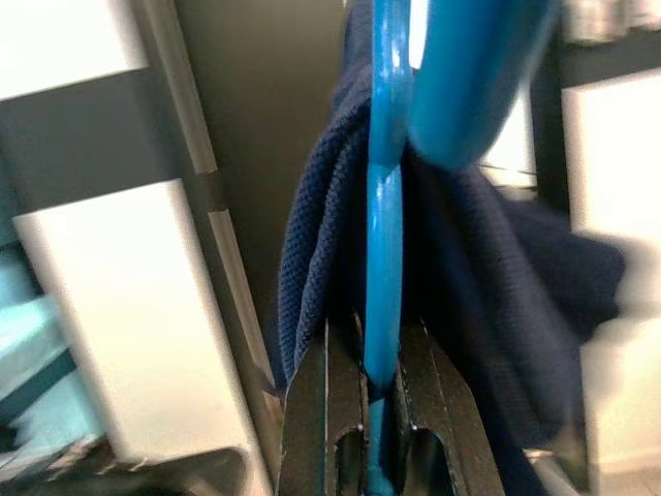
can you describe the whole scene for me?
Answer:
a dark gripper reaches up from the bottom of the view, with a shiny blue plastic rod or tube running up from between its fingers. dark navy fabric hangs around the rod, and another blue piece sits at the top. the background is blurry, with white and dark grey panels and some pale teal stuff on the left.
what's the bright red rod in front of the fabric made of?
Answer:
the rod is actually blue, and it looks like shiny plastic.
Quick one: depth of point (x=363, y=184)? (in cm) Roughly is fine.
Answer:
8 centimetres
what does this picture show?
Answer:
a close-up of a gripper at a glossy blue rod with dark navy fabric draped behind it, against a blurry background of pale and dark panels.
